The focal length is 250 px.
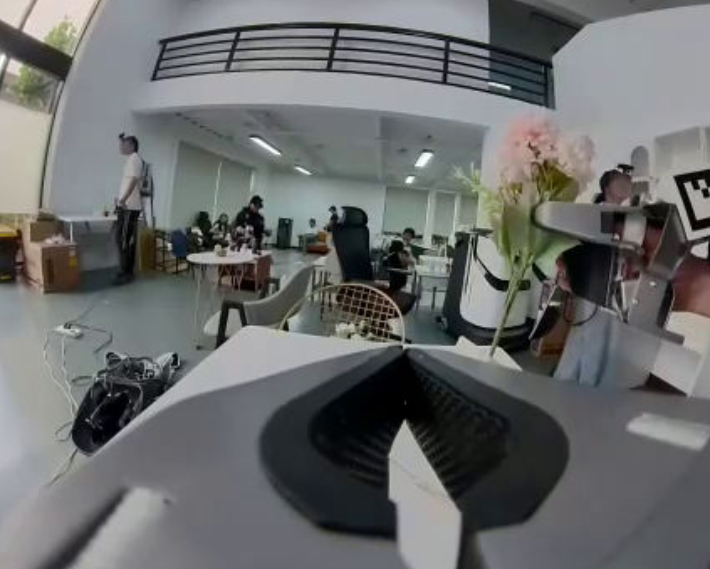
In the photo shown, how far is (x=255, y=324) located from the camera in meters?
1.22

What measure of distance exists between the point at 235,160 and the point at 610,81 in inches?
286.26

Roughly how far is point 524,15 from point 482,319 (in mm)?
5547

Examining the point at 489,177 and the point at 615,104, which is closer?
the point at 615,104

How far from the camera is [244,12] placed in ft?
8.09

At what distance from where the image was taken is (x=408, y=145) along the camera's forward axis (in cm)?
395.0

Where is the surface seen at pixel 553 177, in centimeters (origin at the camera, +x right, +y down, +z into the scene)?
(18.5, -9.4, 17.8)

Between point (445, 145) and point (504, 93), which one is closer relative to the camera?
point (504, 93)

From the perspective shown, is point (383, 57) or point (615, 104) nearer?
point (615, 104)

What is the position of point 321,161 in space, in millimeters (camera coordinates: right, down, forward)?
(-862, -2819, 5506)

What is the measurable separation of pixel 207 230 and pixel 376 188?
403.1 centimetres

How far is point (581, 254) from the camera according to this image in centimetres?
19.1

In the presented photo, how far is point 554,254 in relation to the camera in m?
0.19

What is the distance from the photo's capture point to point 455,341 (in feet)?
7.46

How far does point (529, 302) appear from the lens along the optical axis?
207.4cm

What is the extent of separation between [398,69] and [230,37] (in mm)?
2669

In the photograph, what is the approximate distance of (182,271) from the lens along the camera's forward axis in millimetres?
4510
